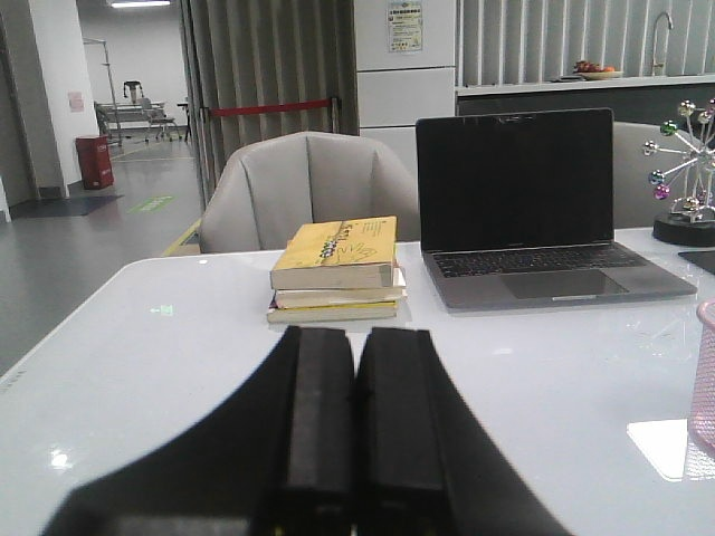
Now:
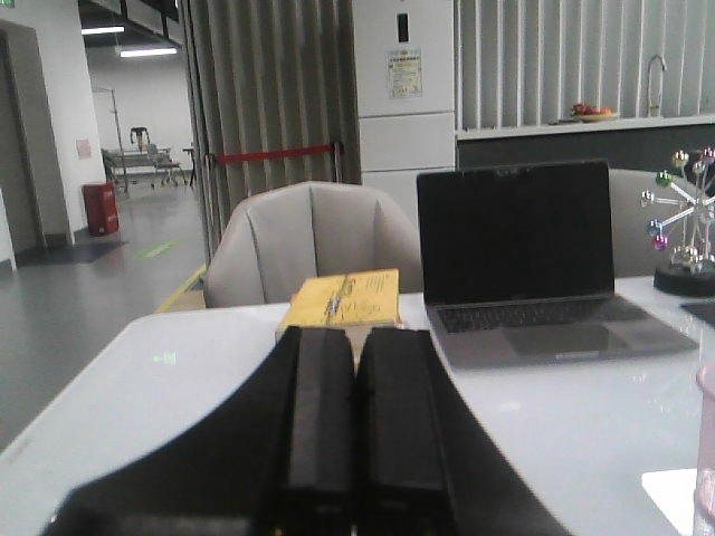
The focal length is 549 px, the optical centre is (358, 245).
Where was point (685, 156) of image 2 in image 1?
[691, 106]
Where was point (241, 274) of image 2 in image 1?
[237, 221]
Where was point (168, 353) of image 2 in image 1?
[162, 294]
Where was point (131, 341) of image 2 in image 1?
[125, 283]
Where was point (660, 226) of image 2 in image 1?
[662, 175]
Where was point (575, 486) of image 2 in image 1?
[569, 417]
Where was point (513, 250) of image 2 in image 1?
[512, 197]
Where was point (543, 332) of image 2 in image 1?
[540, 277]
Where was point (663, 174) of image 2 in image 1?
[667, 123]
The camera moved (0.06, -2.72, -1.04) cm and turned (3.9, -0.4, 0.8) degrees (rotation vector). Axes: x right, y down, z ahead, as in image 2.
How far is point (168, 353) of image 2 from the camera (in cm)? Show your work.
Same point in image 1: (162, 294)
Lens distortion: small
With the camera's turn undone = (162, 294) rotated by (-3.9, 0.4, -0.8) degrees = (166, 335)
Shift in y = 335 - 353 = -18 px
Pixels from centre = 335 - 245 = 90 px
Depth = (focal length * move down - pixels from centre * move ahead) / shift = (549 * (-2.72) - 90 * (-1.04)) / (-18) = (-1493.28 - (-93.6)) / (-18) = -1399.68 / (-18) = 77.8 cm
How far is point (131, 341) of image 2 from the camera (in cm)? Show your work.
Same point in image 1: (125, 283)
Lens distortion: small
With the camera's turn undone = (125, 283) rotated by (-3.9, 0.4, -0.8) degrees = (129, 324)
Shift in y = 324 - 341 = -17 px
Pixels from centre = 324 - 245 = 79 px
Depth = (focal length * move down - pixels from centre * move ahead) / shift = (549 * (-2.72) - 79 * (-1.04)) / (-17) = (-1493.28 - (-82.16)) / (-17) = -1411.12 / (-17) = 83.0 cm
